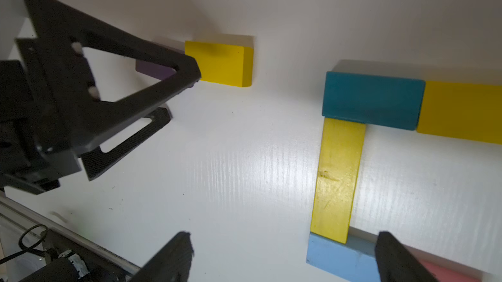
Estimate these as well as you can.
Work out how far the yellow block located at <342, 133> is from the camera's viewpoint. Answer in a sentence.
Along the camera's viewing axis, the yellow block located at <342, 133> is 154 mm out.

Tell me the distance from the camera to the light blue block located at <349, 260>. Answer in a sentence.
In camera coordinates, the light blue block located at <349, 260> has a depth of 166 mm.

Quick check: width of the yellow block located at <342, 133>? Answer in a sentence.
In reality, the yellow block located at <342, 133> is 28 mm wide.

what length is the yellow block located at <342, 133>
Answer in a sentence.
At its longest, the yellow block located at <342, 133> measures roughly 88 mm.

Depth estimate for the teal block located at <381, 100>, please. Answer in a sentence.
The scene depth at the teal block located at <381, 100> is 139 mm.

